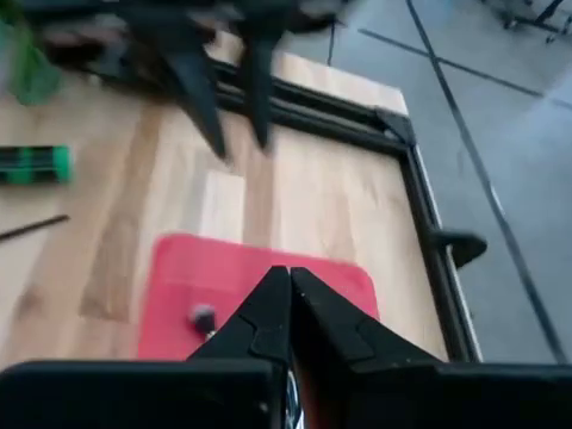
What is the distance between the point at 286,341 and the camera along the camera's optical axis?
0.066 m

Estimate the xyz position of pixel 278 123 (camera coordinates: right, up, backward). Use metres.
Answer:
(-0.012, 0.122, -0.519)

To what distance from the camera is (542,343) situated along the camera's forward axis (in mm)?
1865

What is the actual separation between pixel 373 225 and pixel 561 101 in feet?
13.170

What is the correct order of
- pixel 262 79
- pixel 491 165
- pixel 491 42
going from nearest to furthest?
pixel 262 79
pixel 491 165
pixel 491 42

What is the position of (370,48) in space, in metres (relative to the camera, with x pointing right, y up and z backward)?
(0.627, 1.256, -2.983)

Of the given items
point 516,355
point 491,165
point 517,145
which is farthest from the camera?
point 517,145

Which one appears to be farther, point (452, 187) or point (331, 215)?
point (452, 187)

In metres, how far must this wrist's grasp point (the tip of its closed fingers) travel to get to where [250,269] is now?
0.230

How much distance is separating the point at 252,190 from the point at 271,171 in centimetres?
4.3

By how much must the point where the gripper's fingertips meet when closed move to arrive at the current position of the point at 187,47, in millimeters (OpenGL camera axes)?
(-50, 103, -80)

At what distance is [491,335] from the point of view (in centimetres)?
178.3

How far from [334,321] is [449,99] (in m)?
3.217

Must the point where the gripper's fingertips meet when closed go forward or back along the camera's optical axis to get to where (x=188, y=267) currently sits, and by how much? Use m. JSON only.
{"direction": "forward", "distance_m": 0.217}

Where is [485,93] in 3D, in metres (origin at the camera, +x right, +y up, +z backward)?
(1.577, 0.962, -3.206)

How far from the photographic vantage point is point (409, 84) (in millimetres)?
2865

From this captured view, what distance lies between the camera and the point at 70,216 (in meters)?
0.336

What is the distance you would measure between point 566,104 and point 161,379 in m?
4.468

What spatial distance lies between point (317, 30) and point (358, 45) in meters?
2.947

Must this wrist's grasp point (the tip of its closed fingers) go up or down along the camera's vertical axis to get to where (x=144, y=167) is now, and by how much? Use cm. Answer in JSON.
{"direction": "up", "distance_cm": 6.9}

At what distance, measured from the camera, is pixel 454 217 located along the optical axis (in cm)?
217.0

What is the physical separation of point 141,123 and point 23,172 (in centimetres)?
14.8

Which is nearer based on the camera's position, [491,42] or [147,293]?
[147,293]

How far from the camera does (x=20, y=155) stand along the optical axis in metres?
0.314

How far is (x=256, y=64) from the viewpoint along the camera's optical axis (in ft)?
0.675

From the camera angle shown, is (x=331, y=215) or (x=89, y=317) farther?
(x=331, y=215)

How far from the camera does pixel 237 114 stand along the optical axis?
19.73 inches
